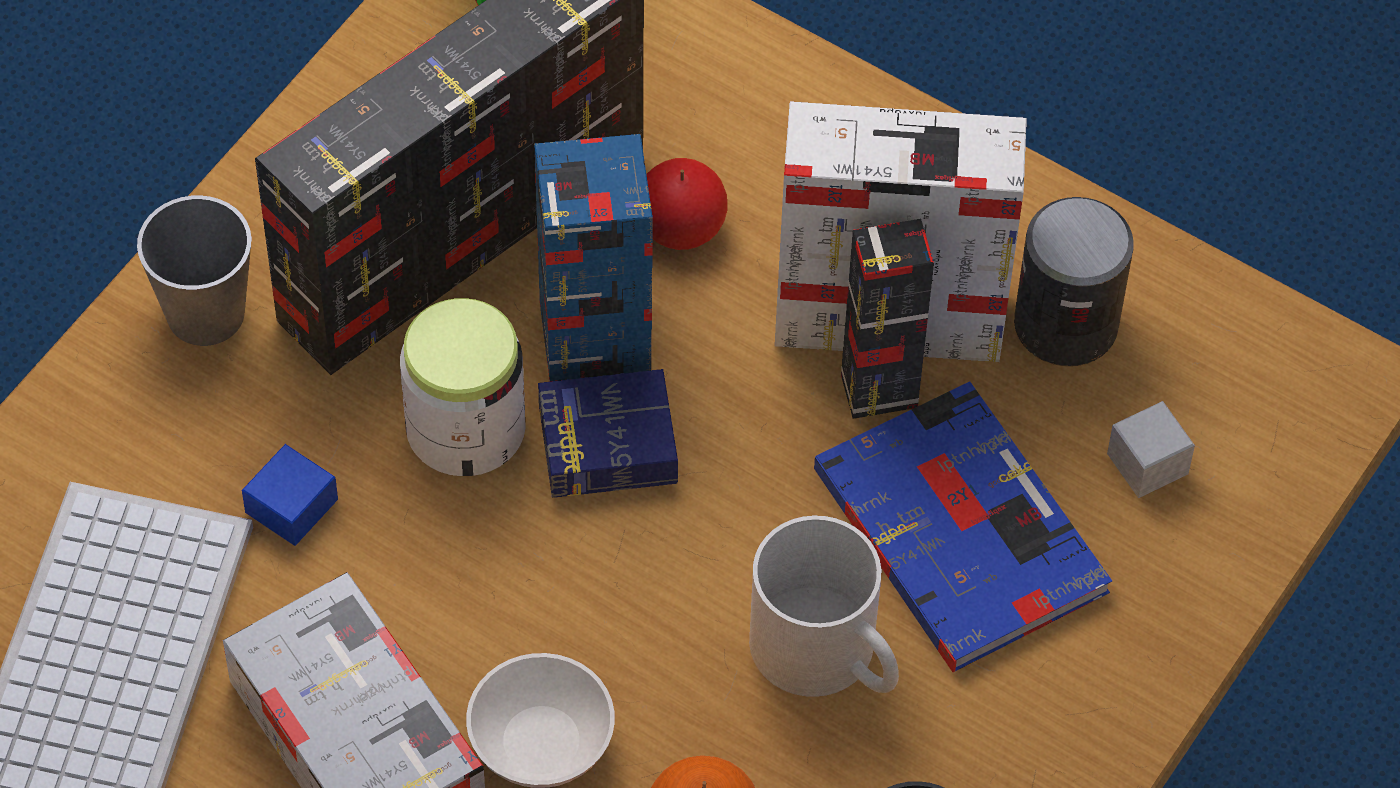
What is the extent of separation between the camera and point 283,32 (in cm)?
394.4

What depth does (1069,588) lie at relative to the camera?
8.969ft

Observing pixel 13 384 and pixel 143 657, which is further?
pixel 13 384

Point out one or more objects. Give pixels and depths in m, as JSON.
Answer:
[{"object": "cube", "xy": [1150, 449], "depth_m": 2.765}, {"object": "block", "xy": [290, 494], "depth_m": 2.747}]

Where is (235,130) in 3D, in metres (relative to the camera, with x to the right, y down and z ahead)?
(-0.446, -0.253, 3.880)

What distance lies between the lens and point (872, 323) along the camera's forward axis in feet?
8.933

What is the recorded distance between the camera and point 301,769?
2632 millimetres

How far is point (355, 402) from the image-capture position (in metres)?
2.825

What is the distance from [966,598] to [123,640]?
56.6 centimetres

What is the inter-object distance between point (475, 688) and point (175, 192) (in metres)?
1.284

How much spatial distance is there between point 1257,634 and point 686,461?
409mm

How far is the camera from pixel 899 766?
2.679 meters

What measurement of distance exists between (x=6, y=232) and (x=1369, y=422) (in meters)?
1.503

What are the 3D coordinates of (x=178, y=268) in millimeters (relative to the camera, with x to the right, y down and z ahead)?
(-368, -89, 2851)

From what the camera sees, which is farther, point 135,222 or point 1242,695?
point 135,222

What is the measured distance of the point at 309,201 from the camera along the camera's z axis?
2.673 meters

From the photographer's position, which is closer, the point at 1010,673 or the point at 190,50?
the point at 1010,673

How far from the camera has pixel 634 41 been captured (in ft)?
9.254
